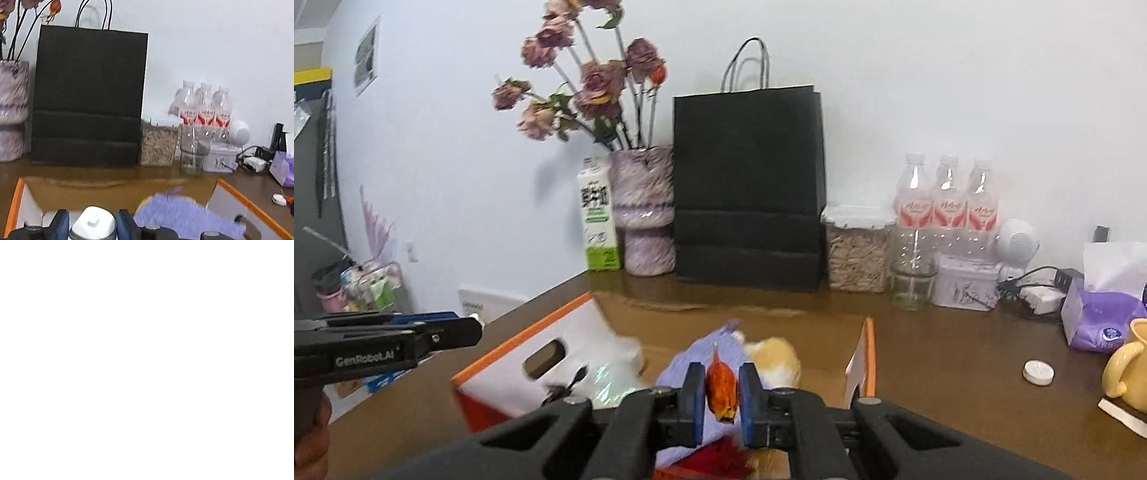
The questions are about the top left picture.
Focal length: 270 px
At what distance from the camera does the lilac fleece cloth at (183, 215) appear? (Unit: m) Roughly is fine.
The camera is 0.32 m from the lilac fleece cloth at (183, 215).

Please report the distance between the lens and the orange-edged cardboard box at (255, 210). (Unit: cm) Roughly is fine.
Maybe 37 cm.

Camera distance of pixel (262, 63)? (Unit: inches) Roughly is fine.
Looks like 34 in.

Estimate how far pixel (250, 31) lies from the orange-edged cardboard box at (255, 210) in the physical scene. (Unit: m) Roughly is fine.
Straight line: 0.66 m.

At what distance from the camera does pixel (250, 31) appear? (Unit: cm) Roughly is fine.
84 cm from the camera.

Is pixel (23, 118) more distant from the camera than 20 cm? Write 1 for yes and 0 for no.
1

